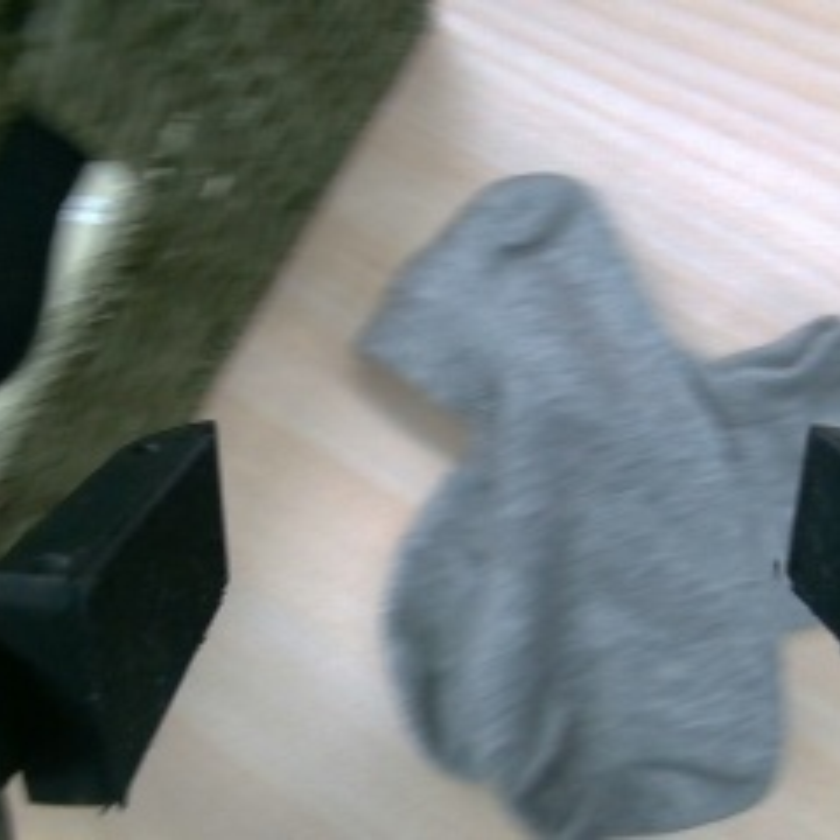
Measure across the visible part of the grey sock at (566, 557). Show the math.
Real span ≈ 12.1 cm
Edge pixels: (456, 773), (678, 340)
Span in the image = √((678 - 456)² + (773 - 340)²) = 487 px
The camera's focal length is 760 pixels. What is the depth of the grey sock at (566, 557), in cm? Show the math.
Depth = focal length · real span / span in the image = 760 · 12.1 / 487 = 18.9 cm
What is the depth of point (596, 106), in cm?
19.6
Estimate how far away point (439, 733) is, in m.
0.191
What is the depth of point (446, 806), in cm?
19.0
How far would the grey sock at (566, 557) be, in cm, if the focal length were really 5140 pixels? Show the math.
Depth = focal length · real span / span in the image = 5140 · 12.1 / 487 = 127.7 cm
